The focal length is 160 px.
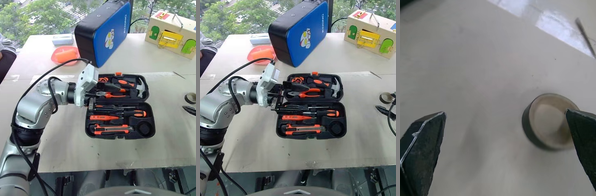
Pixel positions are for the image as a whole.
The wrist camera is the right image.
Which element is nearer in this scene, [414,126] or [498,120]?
[414,126]

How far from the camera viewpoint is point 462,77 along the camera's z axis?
0.140m

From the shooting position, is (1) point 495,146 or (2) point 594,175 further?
(1) point 495,146

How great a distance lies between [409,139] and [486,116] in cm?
7.3

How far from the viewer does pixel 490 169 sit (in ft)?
0.378

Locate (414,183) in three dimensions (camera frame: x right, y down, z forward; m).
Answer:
(-0.032, 0.033, 0.060)

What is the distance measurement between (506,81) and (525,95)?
0.070 feet

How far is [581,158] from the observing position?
0.086m

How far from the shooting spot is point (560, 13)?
20.4 centimetres

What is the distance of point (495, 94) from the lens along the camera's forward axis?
140 mm

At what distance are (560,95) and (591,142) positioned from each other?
0.072 meters

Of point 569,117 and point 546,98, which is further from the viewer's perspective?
point 546,98

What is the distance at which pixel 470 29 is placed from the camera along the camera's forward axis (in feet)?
0.536

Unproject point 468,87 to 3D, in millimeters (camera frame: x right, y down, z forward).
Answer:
(-25, -9, 138)

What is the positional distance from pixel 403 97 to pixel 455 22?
0.302 feet

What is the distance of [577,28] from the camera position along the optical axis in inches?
7.82

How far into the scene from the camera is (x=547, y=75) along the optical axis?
158 mm
